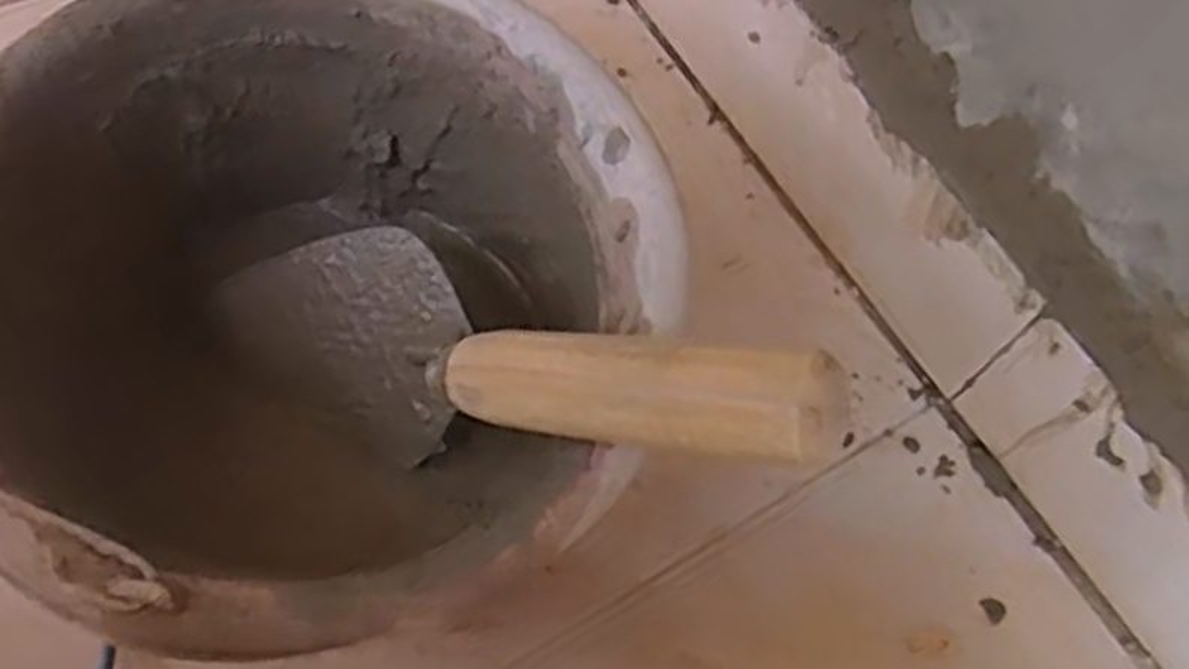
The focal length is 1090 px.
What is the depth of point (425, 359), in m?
0.340
